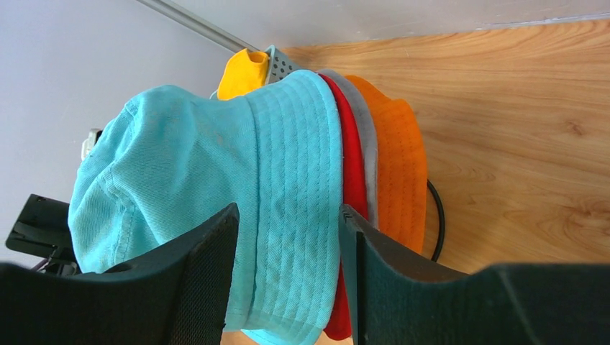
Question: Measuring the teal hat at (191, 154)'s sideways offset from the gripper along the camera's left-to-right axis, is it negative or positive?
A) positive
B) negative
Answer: B

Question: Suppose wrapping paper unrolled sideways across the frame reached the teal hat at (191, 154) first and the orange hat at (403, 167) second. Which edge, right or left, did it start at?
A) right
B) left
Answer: B

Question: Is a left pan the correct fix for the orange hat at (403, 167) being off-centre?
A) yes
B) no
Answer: B

